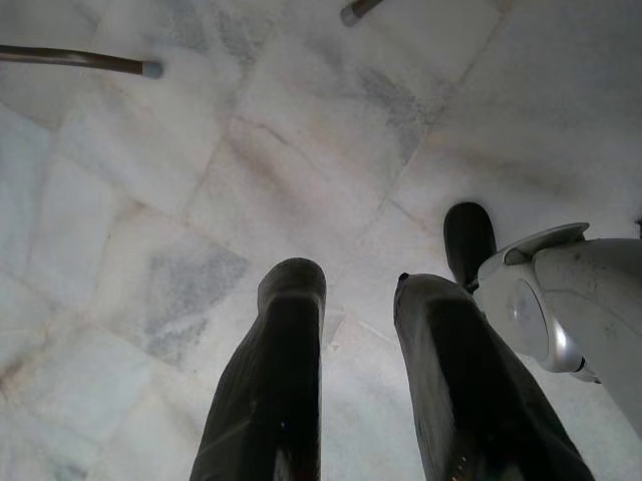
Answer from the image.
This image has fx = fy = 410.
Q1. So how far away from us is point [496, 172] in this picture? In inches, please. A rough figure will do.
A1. 24 inches

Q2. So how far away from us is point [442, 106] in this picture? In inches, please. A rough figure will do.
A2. 24 inches

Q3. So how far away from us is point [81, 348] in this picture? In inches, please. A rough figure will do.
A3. 31 inches

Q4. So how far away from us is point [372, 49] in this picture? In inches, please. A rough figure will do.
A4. 24 inches

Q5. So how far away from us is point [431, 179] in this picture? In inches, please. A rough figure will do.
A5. 25 inches

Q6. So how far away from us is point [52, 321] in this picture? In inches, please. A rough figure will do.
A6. 32 inches

